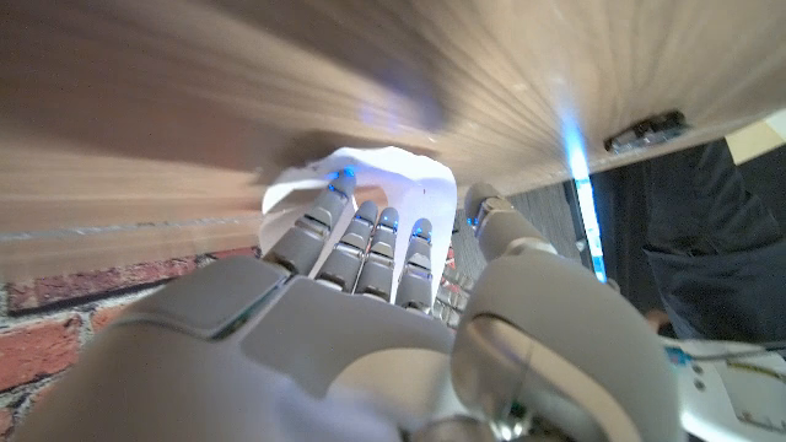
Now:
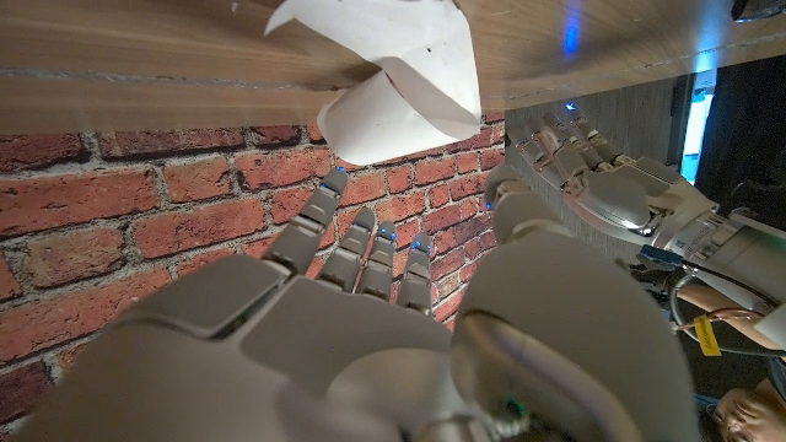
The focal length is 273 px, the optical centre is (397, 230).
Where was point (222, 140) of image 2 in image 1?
[172, 271]
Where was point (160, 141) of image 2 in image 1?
[94, 282]
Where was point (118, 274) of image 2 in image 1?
out of view
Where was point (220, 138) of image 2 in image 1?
[170, 269]
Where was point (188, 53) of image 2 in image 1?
[176, 207]
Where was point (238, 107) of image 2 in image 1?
[203, 240]
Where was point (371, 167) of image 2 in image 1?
hidden
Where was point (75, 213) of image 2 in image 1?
out of view
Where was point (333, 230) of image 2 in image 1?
hidden
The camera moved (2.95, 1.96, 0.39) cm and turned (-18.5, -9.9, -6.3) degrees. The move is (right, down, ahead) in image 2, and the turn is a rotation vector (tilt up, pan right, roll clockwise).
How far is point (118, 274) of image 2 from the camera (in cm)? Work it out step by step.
Same point in image 1: out of view, so can't triangulate
Estimated depth ~ 39.0 cm
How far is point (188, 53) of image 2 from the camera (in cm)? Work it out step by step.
Same point in image 1: (176, 207)
Lens distortion: small, but non-square pixels can throw off triangulation
Estimated depth ~ 17.3 cm
